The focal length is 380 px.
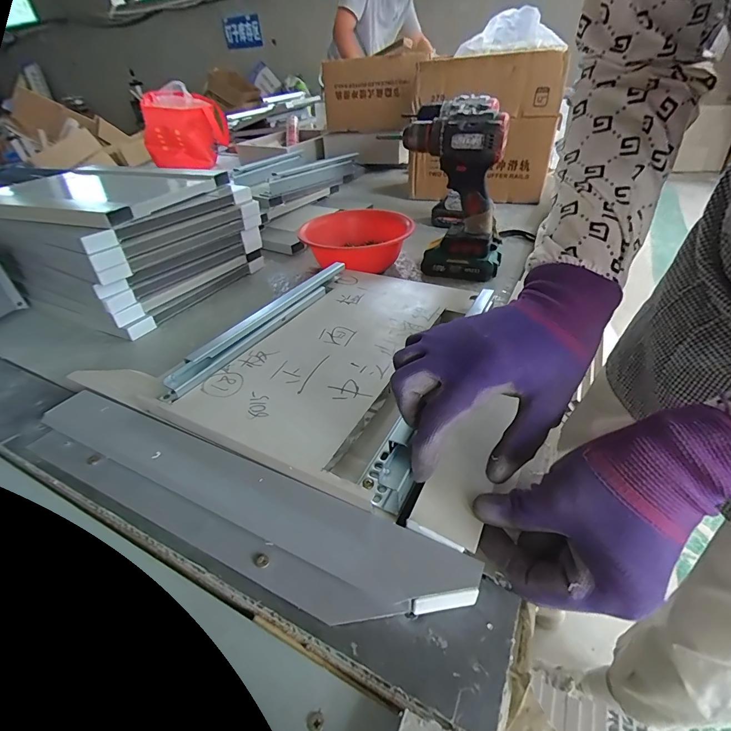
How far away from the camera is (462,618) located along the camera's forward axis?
0.228 meters

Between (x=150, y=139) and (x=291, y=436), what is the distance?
1004 millimetres

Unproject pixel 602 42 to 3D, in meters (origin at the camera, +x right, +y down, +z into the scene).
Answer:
(0.174, -0.236, 0.278)

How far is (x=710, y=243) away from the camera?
375 millimetres

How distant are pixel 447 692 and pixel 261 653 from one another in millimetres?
110

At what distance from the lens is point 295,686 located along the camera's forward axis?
0.216 metres

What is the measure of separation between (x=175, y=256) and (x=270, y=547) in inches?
16.41

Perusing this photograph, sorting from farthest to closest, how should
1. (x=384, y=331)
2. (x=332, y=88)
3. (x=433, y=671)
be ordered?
(x=332, y=88) → (x=384, y=331) → (x=433, y=671)

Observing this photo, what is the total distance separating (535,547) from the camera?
235 mm

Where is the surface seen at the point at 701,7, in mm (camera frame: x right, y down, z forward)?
(218, -232, 246)

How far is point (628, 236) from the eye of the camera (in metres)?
0.259

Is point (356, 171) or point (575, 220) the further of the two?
point (356, 171)

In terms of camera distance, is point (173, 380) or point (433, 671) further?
point (173, 380)

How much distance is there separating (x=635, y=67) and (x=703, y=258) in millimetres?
207

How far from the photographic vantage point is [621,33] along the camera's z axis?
27.1 centimetres

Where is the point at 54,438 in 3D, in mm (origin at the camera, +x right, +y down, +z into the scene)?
(-288, 67, 351)

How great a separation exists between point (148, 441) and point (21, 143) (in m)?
1.380

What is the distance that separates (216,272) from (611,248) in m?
0.520

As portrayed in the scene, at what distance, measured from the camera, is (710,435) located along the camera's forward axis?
7.29 inches

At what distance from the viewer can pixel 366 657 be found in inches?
8.54

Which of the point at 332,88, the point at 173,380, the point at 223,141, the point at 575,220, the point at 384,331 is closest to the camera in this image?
the point at 575,220

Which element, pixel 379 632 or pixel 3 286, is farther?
pixel 3 286

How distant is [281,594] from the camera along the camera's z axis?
0.798ft
